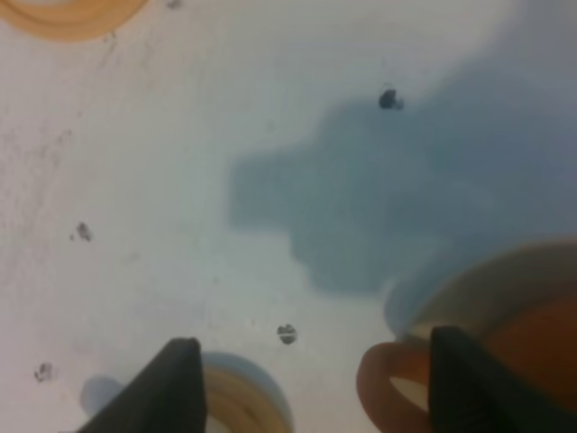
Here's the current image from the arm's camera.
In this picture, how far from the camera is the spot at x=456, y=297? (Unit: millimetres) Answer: 175 millimetres
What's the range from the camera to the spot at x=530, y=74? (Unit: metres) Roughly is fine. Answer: 0.17 metres
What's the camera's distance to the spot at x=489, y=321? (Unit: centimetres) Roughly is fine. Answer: 17 centimetres
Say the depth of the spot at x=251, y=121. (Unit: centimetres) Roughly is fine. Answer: 18 centimetres
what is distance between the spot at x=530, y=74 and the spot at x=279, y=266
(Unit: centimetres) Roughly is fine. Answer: 10 centimetres
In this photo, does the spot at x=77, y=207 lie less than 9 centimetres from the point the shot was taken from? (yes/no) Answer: No
